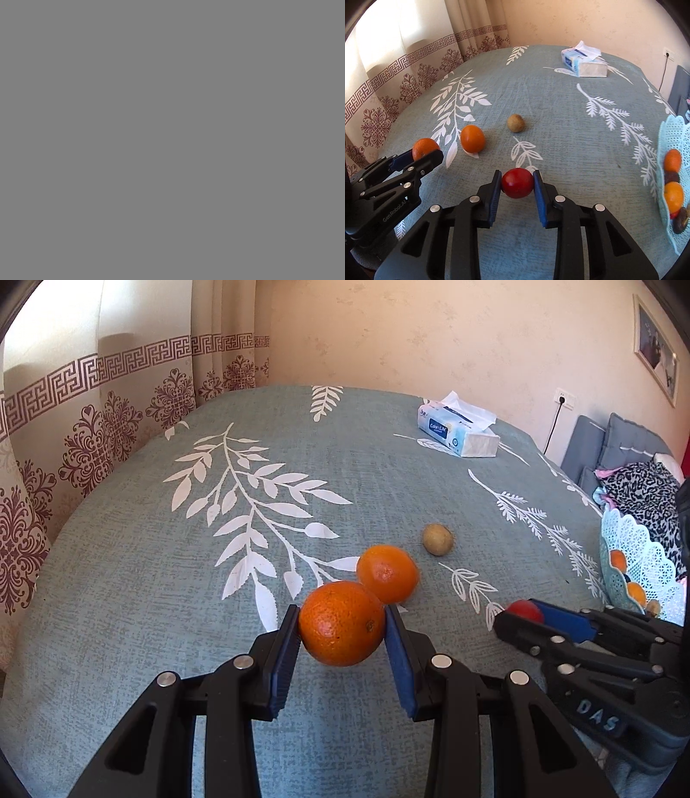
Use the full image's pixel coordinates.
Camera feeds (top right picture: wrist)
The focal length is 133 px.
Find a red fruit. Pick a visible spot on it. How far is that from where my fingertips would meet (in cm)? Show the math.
Where the fingertips would meet: pixel (517, 177), depth ~ 12.9 cm
Red fruit: pixel (517, 183), depth ~ 10.6 cm
Forward = object depth - fingertip depth = 10.6 - 12.9 = -2.3 cm
Right of the fingertips ~ 0.0 cm
Down from the fingertips ~ -0.2 cm
Distance = sqrt(forward**2 + right**2 + down**2) = sqrt((-2.3)**2 + 0.0**2 + (-0.2)**2) = 2.3 cm
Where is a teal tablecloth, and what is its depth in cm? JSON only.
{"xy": [561, 108], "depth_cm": 21.4}
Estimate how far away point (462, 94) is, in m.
0.31
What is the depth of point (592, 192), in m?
0.12
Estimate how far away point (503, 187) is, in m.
0.11
